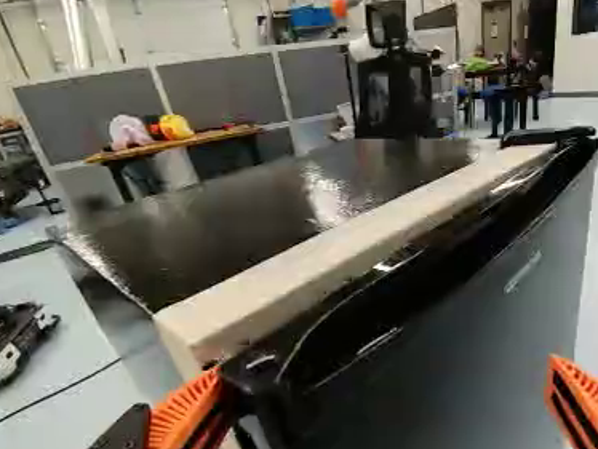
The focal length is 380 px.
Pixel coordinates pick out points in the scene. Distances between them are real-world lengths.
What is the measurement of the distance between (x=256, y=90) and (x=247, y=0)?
187.26 inches

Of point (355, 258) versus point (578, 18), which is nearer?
point (355, 258)

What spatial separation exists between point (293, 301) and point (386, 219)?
10.3 centimetres

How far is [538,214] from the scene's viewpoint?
0.941 feet

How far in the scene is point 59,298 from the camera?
2621 millimetres

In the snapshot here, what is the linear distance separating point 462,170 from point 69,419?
1614 mm

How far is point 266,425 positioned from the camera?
152 millimetres

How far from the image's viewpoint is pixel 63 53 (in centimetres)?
632.7

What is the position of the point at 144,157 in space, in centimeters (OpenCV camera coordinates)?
(-97.4, -41.7, 293.1)

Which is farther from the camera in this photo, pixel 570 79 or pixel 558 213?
pixel 570 79

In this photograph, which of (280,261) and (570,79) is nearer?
(280,261)

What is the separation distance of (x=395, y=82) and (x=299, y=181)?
5.295ft

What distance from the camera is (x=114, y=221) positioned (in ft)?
1.401

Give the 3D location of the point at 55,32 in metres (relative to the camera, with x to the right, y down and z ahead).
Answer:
(-3.058, -2.431, 6.218)

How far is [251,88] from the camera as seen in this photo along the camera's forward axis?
3.209 m

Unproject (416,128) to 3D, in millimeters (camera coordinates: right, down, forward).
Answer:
(608, -497, 1983)

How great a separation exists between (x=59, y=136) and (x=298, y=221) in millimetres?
3011

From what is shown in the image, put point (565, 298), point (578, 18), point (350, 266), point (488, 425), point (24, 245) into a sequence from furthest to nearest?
point (578, 18) → point (24, 245) → point (565, 298) → point (488, 425) → point (350, 266)

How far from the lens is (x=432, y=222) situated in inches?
10.53

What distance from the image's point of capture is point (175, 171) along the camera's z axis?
3.179m

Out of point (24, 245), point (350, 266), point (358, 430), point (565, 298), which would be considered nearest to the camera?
point (358, 430)

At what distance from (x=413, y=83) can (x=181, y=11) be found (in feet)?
19.731

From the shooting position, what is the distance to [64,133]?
9.526 feet
